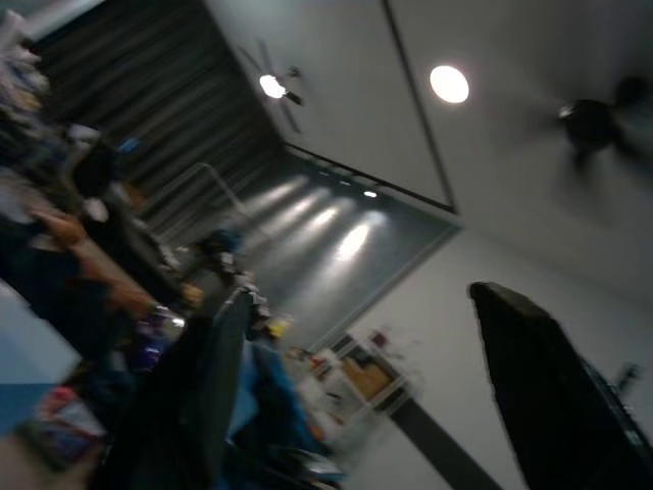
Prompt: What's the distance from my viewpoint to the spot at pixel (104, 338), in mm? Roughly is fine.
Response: 451mm

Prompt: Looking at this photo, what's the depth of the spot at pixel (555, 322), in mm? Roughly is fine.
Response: 78mm

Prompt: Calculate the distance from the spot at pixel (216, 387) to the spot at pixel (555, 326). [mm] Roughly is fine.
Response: 65mm

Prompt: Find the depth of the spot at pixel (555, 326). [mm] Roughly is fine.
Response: 77mm

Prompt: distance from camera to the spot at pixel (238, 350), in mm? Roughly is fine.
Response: 97mm

